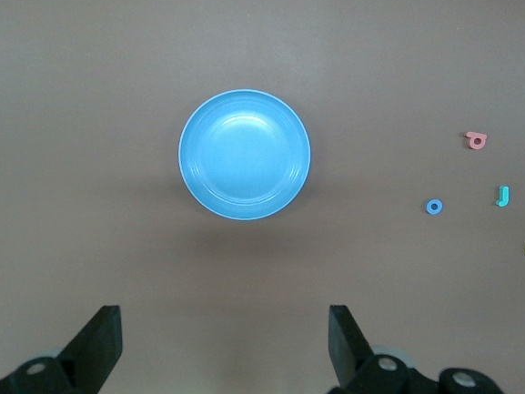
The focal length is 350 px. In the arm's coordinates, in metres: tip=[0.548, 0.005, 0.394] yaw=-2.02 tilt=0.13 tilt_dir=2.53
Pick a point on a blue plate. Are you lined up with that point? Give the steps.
Blue plate: pixel (245, 155)
Where the gripper would land: (247, 164)
Error right in the image: about -0.002 m
Error up in the image: about 0.014 m
Image right, in the arm's axes = (cos(yaw), sin(yaw)) = (cos(-2.02), sin(-2.02)) = (-0.434, -0.901)
Image up, in the arm's axes = (-sin(yaw), cos(yaw)) = (0.901, -0.434)
Move = error right * image right + error up * image up = -0.002 * (-0.434, -0.901) + 0.014 * (0.901, -0.434) = (0.013, -0.004) m
New position = tip + move = (0.548, 0.005) + (0.013, -0.004) = (0.561, 0.001) m
Distance to move = sqrt(0.013^2 + (-0.004)^2) = 0.014 m
Lined up (within 0.02 m)? 0.014 < 0.02, so yes
